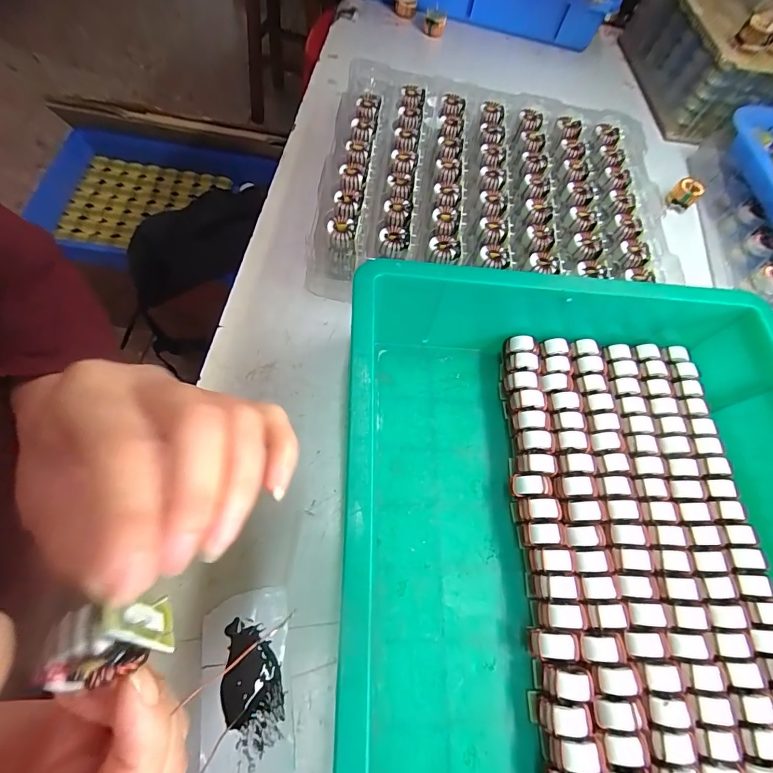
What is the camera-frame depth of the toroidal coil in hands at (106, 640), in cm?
10.2
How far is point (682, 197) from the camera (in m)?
0.410
